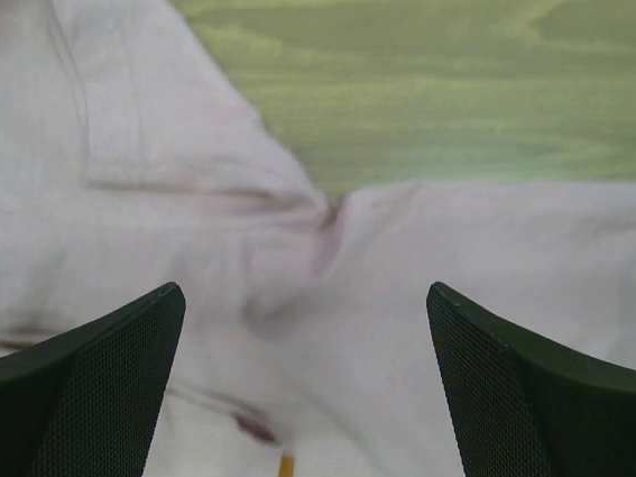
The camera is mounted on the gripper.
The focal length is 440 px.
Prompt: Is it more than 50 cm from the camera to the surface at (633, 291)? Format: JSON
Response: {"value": false}

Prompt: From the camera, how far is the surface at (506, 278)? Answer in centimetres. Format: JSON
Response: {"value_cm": 23.8}

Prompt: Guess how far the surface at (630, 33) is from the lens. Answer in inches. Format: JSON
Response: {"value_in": 9.7}

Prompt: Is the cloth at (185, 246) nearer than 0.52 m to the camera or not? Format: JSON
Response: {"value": true}

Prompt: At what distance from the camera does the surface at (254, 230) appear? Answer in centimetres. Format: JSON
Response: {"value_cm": 22.9}

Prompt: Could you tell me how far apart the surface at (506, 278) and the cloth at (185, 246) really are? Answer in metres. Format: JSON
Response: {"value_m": 0.172}

